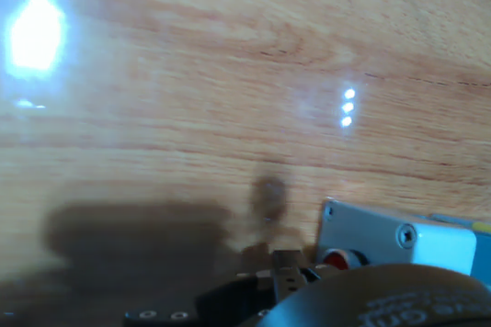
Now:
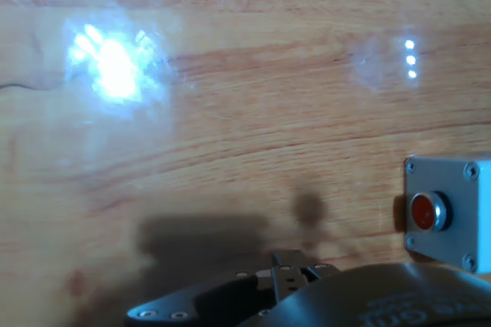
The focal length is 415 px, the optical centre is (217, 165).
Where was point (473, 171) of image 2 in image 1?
[408, 236]
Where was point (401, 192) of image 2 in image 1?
[312, 241]
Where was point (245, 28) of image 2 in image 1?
out of view
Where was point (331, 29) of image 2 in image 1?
[266, 12]
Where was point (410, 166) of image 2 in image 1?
[329, 212]
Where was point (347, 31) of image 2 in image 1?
[285, 21]
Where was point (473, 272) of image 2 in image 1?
out of view
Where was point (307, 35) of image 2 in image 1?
[233, 9]
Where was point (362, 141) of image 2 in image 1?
[276, 168]
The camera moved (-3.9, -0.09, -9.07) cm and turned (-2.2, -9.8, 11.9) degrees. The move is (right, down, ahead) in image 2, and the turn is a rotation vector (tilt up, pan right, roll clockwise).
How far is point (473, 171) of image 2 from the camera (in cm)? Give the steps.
Match in image 1: (408, 236)
Lens distortion: small
Corrected for the turn = (408, 236) rotated by (2.2, 9.8, -11.9) degrees = (511, 174)
Parallax in x = 511 - 473 = 38 px
Pixels from centre = 511 - 217 = 294 px
Depth = (focal length * move right - pixels from centre * move ahead) / parallax = (415 * (-3.9) - 294 * (-9.07)) / 38 = (-1618.5 - (-2666.58)) / 38 = 1048.08 / 38 = 27.6 cm
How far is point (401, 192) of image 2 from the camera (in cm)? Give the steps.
Match in image 1: (312, 241)
Lens distortion: small
Corrected for the turn = (312, 241) rotated by (2.2, 9.8, -11.9) degrees = (402, 199)
Parallax in y = 199 - 192 = 7 px, too small to triangulate
Depth ≈ 33.8 cm
